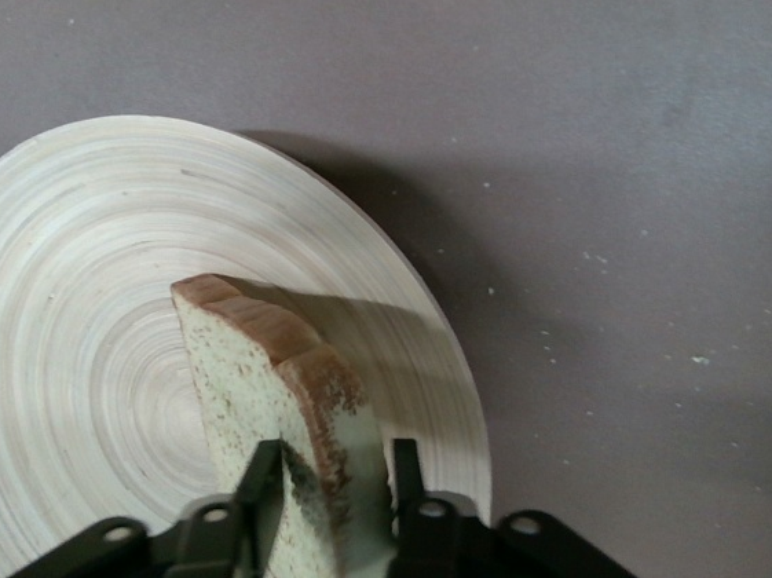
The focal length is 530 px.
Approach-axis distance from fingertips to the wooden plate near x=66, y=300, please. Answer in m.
In the pointing direction, the distance still to close between the jaws and the wooden plate near x=66, y=300 is 0.107m.
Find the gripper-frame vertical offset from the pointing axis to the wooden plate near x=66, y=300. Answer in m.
The gripper's vertical error to the wooden plate near x=66, y=300, expressed in its own frame, is 0.035m up.
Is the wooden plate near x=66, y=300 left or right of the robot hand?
In the photo, the wooden plate near x=66, y=300 is found to the left of the gripper.
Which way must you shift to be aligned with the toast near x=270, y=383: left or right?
The side of the gripper that the toast near x=270, y=383 is on is the left.
